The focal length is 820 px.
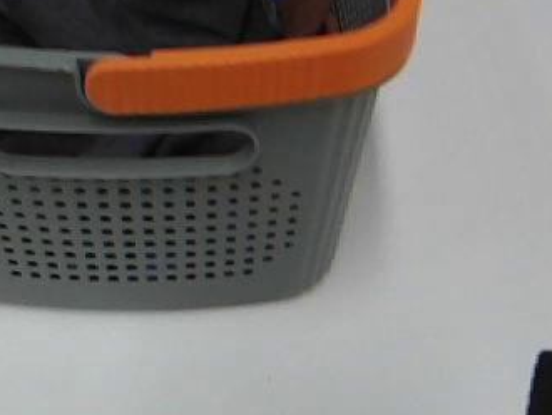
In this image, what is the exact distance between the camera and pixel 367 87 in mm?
343

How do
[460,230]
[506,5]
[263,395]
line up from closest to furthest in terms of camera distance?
[263,395] < [460,230] < [506,5]

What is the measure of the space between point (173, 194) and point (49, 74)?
90mm

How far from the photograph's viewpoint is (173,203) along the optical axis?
39.0 cm

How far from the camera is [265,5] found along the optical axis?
500 millimetres

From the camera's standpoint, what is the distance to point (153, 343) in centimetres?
45.4

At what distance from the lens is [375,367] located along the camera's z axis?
1.497ft

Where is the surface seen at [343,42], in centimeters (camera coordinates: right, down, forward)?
(2.7, -6.5, 32.8)

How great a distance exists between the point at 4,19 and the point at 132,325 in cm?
19.6

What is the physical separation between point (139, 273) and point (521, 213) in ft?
0.832

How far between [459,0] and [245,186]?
0.375 metres

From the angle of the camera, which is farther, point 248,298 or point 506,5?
point 506,5

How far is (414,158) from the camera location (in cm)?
56.2

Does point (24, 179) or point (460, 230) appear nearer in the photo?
point (24, 179)

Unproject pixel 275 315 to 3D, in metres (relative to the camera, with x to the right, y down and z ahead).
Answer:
(-0.001, 0.062, 0.472)

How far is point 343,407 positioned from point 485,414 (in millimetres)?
75

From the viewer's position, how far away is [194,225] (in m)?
0.404

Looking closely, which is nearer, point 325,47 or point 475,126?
point 325,47

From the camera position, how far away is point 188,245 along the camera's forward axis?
41.7 centimetres

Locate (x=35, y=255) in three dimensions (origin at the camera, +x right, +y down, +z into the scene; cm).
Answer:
(-12.3, 2.4, 41.6)

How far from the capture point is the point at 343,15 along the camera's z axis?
1.677 ft

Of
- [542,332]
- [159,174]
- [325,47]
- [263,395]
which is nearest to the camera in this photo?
[325,47]

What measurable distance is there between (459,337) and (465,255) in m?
0.060
